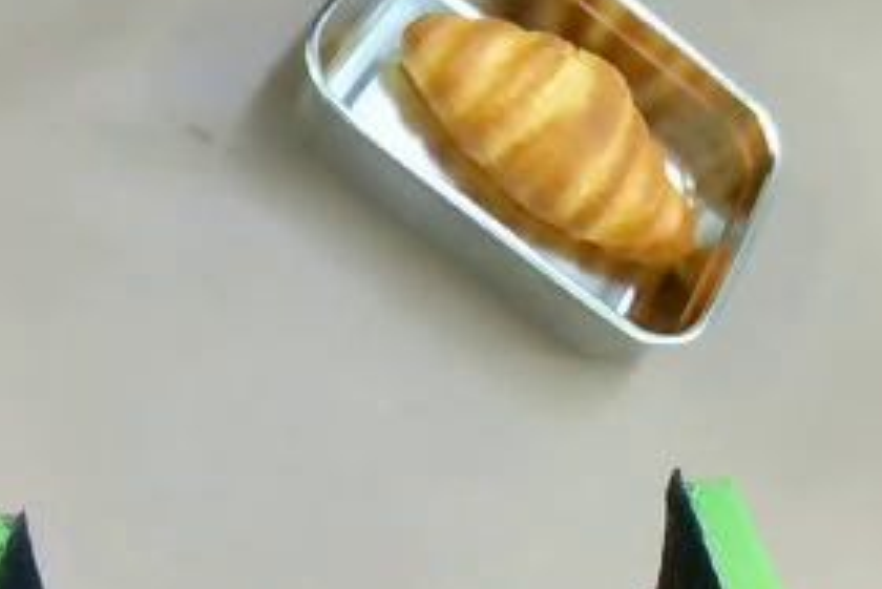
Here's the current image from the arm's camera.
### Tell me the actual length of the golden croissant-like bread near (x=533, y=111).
close to 0.118 m

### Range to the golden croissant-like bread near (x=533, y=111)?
Depth: 0.439 m.

